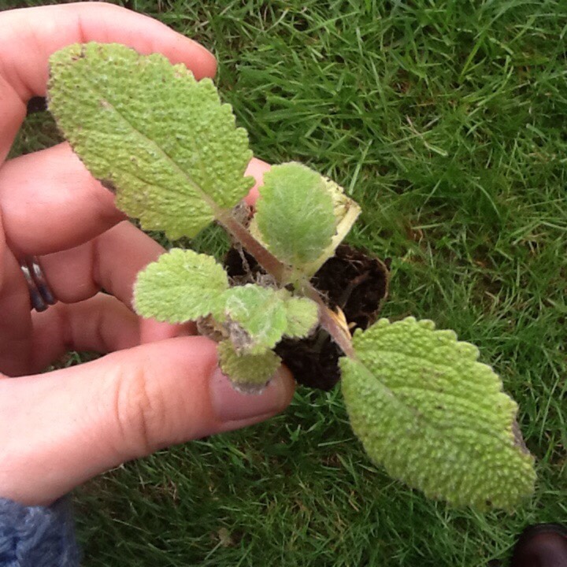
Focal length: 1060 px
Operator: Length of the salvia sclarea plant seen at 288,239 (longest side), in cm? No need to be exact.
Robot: 13
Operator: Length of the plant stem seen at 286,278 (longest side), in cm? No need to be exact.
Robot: 4
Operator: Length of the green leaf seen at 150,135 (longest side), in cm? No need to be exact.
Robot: 5
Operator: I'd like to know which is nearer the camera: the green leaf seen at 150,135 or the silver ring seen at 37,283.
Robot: green leaf
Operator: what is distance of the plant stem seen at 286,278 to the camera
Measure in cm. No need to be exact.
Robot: 24
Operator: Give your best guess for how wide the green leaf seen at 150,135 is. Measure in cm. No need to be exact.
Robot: 3
